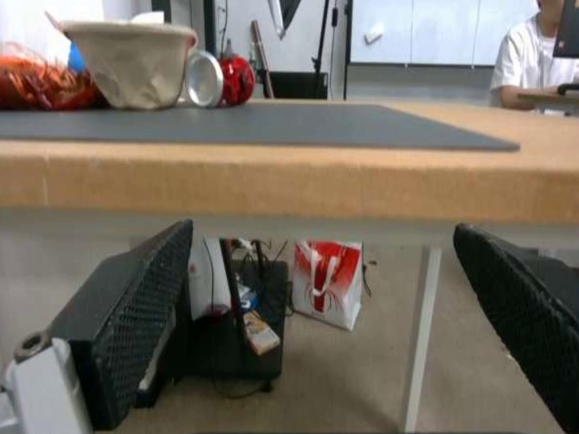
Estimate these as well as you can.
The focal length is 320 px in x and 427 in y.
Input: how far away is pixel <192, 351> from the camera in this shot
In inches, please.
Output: 44.3
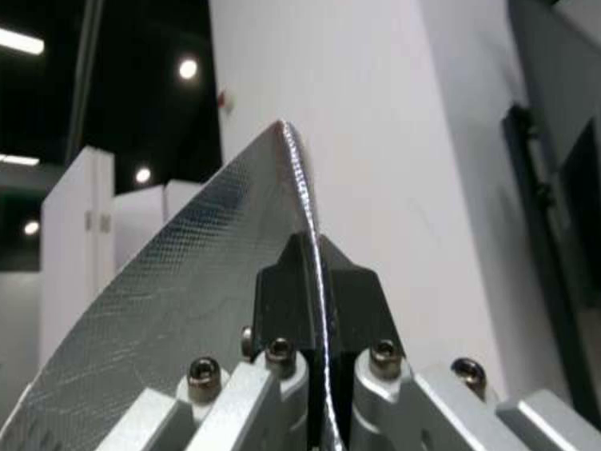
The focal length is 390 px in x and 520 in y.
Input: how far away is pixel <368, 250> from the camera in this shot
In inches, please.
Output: 48.1
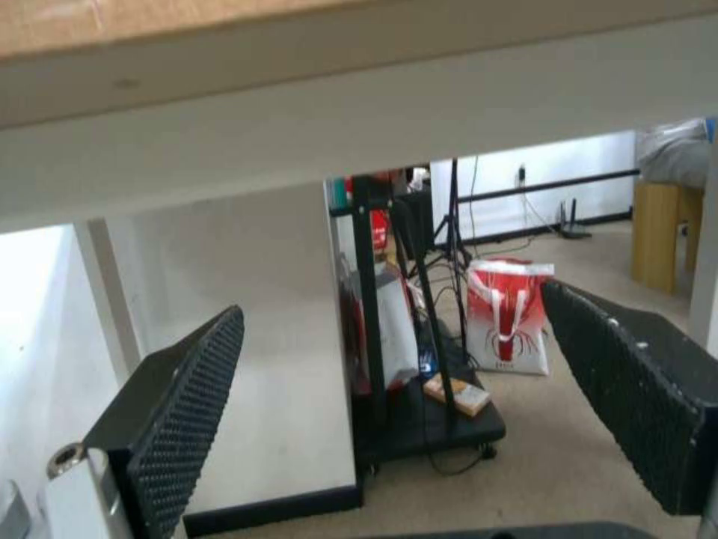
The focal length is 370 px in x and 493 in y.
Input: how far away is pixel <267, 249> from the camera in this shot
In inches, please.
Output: 31.8
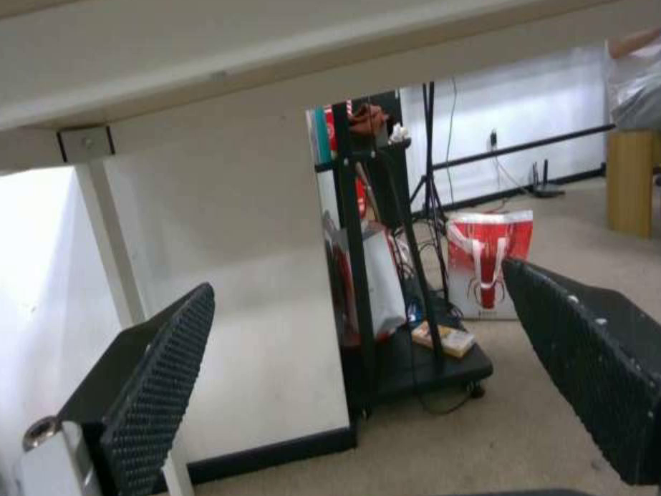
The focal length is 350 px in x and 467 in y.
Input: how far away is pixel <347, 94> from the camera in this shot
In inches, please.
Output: 26.3
